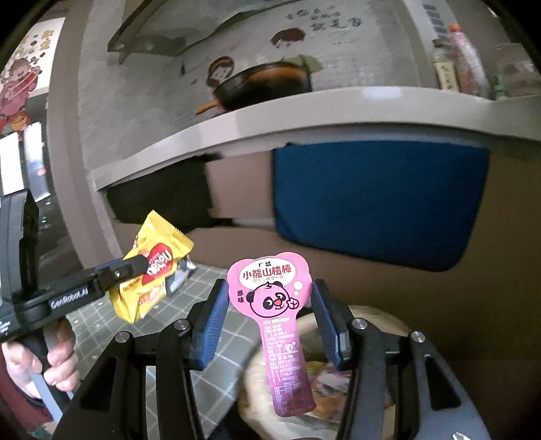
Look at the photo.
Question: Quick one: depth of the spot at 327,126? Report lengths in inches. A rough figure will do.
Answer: Roughly 11 inches from the viewpoint.

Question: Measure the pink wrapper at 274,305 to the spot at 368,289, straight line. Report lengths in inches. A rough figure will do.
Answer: Approximately 13 inches.

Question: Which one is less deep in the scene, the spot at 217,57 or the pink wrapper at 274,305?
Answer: It's the pink wrapper at 274,305.

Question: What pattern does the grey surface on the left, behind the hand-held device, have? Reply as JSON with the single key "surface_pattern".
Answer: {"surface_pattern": "tiled"}

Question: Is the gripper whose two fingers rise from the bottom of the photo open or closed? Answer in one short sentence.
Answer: It is open, with its two fingers spread apart.

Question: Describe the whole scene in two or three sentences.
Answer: Two dark gripper fingers reach up from the bottom of an indoor scene, with a pink, lollipop-shaped item showing a cartoon face between them and a pale round bowl behind. On the left, a hand holds a black device near a yellow and red packet. A dark pan and some bottles sit on a pale curved ledge above, and a dark blue panel or cloth hangs below it.

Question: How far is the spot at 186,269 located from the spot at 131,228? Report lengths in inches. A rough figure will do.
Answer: Straight line: 28 inches.

